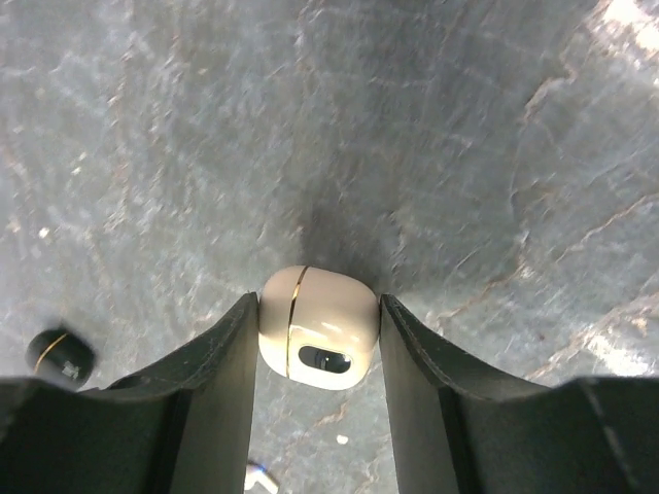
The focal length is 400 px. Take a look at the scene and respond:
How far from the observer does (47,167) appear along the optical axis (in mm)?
191

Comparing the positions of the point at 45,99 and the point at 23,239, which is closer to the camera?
the point at 45,99

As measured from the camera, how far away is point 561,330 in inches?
5.37

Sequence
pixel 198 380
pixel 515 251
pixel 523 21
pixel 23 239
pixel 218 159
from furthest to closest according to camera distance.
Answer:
pixel 23 239 → pixel 218 159 → pixel 515 251 → pixel 523 21 → pixel 198 380

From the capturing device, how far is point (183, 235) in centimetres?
18.1

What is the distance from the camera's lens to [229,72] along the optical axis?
0.131 m

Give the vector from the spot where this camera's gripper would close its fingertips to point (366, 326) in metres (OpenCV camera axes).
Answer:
(0.015, 0.006, -0.013)

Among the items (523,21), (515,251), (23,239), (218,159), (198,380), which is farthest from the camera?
(23,239)

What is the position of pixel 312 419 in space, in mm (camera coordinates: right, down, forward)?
(-8, 95, 223)

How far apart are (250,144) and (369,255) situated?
59mm

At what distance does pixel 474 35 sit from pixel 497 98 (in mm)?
17

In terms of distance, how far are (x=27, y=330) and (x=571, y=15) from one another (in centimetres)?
37.7

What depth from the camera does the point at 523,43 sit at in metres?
0.098

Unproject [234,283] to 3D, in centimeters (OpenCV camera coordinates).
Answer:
(-4.3, 1.6, 18.6)

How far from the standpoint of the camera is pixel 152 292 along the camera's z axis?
214mm

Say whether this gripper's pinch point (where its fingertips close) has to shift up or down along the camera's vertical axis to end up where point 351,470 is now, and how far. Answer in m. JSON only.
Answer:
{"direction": "down", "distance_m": 0.112}

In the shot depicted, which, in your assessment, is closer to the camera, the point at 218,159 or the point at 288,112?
the point at 288,112

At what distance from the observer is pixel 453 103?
11.1 centimetres

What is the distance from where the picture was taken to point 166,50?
0.444ft

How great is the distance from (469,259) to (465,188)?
0.085 ft

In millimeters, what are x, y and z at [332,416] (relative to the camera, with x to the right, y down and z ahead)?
(2, 90, 214)

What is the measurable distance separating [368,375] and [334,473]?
10.3 cm

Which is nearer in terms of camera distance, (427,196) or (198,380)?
(198,380)

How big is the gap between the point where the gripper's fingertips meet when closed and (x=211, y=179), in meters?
0.065

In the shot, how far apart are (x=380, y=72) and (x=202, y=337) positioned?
87 millimetres

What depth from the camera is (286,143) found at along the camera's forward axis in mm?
137

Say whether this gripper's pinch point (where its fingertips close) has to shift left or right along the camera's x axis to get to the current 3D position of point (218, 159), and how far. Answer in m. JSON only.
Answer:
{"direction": "left", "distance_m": 0.039}
